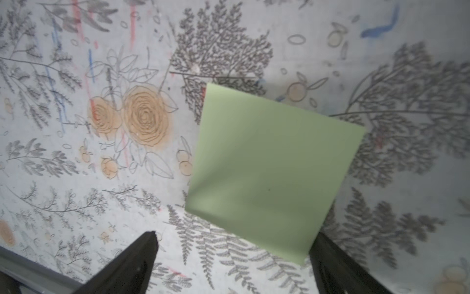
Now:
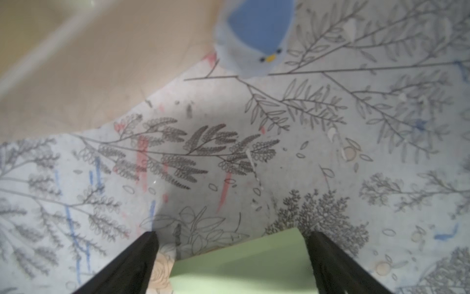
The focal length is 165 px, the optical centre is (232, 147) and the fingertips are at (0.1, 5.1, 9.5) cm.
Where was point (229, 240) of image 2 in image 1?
[144, 78]
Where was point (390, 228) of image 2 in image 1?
[298, 33]
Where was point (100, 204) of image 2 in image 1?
[61, 60]
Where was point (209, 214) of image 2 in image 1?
[126, 54]
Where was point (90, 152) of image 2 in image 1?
[49, 15]
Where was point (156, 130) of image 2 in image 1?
out of view
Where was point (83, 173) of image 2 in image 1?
[49, 35]
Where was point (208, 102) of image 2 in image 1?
out of view
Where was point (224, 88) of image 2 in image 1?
out of view
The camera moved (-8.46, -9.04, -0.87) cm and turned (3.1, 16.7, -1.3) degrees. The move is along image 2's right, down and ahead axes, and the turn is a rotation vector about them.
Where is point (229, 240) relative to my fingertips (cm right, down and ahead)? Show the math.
Match in image 1: (144, 78)
Lens distortion: small
With the camera's turn undone = (144, 78) rotated by (-3.1, -16.7, 1.3) degrees = (74, 70)
Shift in y = 70 − 240 = -170 px
Pixels from centre = 70 − 147 = -77 px
Depth = (focal length × move down − pixels from centre × move ahead) ÷ shift = (165 × (-9.04) − (-77) × (-0.87)) ÷ (-170) = (-1491.6 − 66.99) ÷ (-170) = -1558.59 ÷ (-170) = 9.2 cm
Right of the camera ≈ -0.2 cm
Down from the camera ≈ 4.9 cm
Offset = (right, down, depth) − fingertips = (-0.2, 4.9, 9.2) − (0.1, 5.1, 9.5) = (-0.3, -0.2, -0.3) cm
Between the fingers? yes
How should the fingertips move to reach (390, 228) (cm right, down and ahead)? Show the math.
Match in image 1: (298, 33)
Lens distortion: small
With the camera's turn undone = (298, 33) rotated by (-3.1, -16.7, 1.3) degrees = (248, 54)
Shift in y = 54 − 228 = -174 px
Pixels from centre = 54 − 147 = -93 px
Depth = (focal length × move down − pixels from centre × move ahead) ÷ shift = (165 × (-9.04) − (-93) × (-0.87)) ÷ (-174) = (-1491.6 − 80.91) ÷ (-174) = -1572.51 ÷ (-174) = 9.0 cm
Right of the camera ≈ 8.7 cm
Down from the camera ≈ 4.2 cm
Offset = (right, down, depth) − fingertips = (8.7, 4.2, 9.0) − (0.1, 5.1, 9.5) = (8.6, -0.9, -0.5) cm
Between the fingers? no
